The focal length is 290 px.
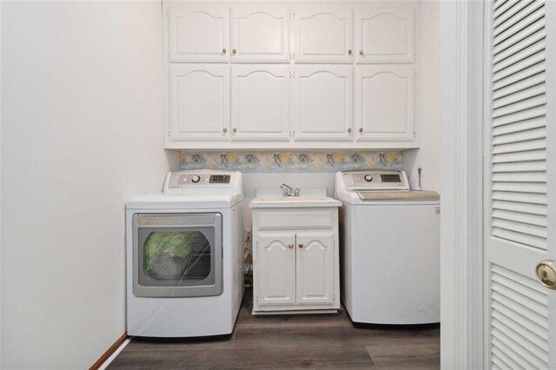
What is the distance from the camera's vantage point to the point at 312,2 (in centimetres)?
235

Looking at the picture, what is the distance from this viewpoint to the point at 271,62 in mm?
2355

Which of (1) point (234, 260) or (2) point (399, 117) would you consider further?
(2) point (399, 117)

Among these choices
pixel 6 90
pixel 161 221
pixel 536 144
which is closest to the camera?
pixel 536 144

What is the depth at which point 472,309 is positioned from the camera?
2.89ft

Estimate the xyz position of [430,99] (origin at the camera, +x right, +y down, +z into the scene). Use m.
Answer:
(1.16, -0.65, 2.20)

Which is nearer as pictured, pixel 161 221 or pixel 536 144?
pixel 536 144

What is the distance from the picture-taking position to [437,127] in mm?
2111

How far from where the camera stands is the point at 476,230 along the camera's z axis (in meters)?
0.87

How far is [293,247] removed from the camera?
6.74 feet

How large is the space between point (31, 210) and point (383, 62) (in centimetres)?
246

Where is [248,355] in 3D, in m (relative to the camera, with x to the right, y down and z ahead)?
(-0.17, 0.99, 1.67)

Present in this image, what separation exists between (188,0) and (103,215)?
6.04ft

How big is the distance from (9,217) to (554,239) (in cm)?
159

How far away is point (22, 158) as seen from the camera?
3.48 ft

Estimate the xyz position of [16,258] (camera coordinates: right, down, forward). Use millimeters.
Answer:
(-940, 264, 1041)

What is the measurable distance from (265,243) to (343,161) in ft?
3.76

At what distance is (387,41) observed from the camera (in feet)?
7.74

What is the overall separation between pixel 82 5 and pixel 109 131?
23.8 inches

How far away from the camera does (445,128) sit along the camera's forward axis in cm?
96

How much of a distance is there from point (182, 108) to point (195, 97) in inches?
5.4

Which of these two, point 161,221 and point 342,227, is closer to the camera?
point 161,221

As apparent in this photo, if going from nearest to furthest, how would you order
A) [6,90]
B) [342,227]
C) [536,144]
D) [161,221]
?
[536,144] < [6,90] < [161,221] < [342,227]
